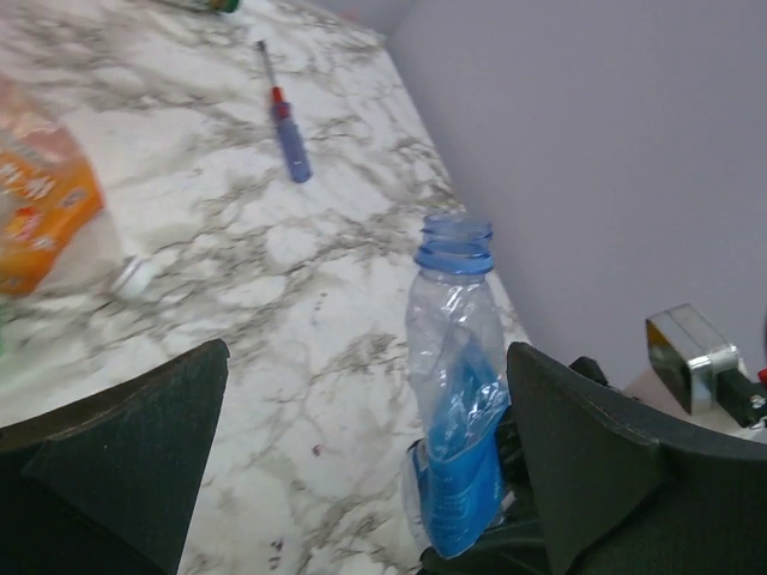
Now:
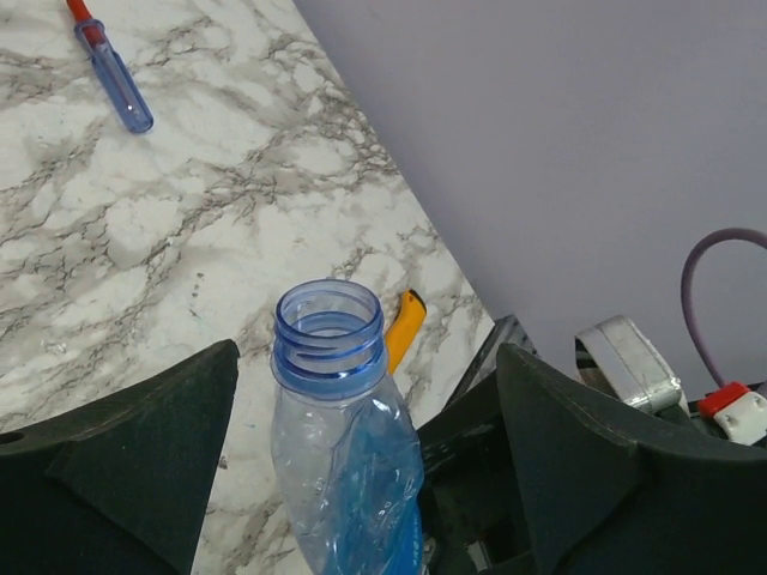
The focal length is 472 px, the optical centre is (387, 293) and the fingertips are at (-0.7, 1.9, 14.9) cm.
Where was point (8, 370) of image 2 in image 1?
[184, 322]
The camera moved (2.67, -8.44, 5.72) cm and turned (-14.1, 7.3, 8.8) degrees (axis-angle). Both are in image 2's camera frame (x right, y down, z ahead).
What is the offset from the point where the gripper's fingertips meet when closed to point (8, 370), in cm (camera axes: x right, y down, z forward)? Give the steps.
Same point in image 1: (184, 322)
Lens distortion: small
Without the rotation = (184, 322) rotated by (14.1, -7.3, -8.8) degrees = (105, 241)
Parallax in y = 241 - 370 = -129 px
Pixels from centre = 241 - 293 = -52 px
Depth = (focal length · move down - pixels from centre · move ahead) / parallax = (472 · (-8.44) - (-52) · 5.72) / (-129) = (-3983.68 - (-297.44)) / (-129) = -3686.24 / (-129) = 28.6 cm
Right of the camera ≈ -23.3 cm
Down from the camera ≈ 4.8 cm
Offset = (right, down, depth) - fingertips = (-23.3, 4.8, 28.6) - (-0.7, 1.9, 14.9) = (-22.6, 2.9, 13.7) cm
Between the fingers? no
